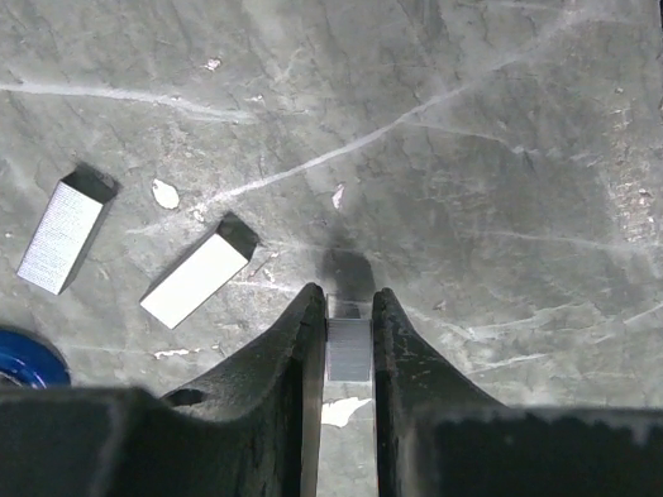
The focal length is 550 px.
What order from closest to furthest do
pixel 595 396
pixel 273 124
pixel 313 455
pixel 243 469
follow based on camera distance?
pixel 243 469 < pixel 313 455 < pixel 273 124 < pixel 595 396

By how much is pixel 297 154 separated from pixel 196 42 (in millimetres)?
36

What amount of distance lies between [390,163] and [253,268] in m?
0.05

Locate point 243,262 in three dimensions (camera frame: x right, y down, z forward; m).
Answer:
(-0.023, 0.004, 0.151)

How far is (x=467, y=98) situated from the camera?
0.441 ft

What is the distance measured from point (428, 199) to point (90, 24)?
9.4 cm

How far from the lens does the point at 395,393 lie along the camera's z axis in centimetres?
7.9

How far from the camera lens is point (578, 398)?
174mm

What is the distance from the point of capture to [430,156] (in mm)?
142

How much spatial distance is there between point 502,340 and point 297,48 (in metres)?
0.10

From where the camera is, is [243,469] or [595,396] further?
[595,396]

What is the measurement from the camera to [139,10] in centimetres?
13.1

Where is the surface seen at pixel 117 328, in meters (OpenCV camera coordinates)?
(-0.065, 0.024, 0.172)

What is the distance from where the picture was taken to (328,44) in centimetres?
13.1

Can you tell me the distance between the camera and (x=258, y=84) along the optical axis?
137 millimetres

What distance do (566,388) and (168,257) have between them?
13.0 centimetres

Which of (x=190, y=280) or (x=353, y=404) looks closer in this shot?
(x=190, y=280)

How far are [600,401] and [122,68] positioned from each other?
173mm

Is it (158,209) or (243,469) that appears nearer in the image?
(243,469)

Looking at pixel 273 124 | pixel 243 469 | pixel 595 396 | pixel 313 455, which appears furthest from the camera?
pixel 595 396

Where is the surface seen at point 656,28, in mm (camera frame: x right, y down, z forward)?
(79, -53, 124)

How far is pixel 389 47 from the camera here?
13.1 centimetres

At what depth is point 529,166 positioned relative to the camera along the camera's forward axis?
14.1 cm
